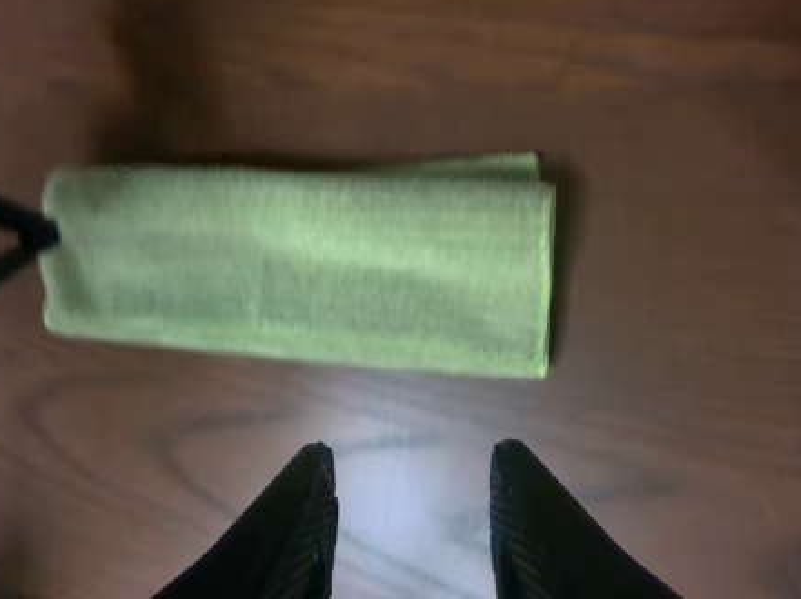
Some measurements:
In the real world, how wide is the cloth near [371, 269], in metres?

0.102 m

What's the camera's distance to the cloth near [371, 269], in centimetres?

31.0 cm

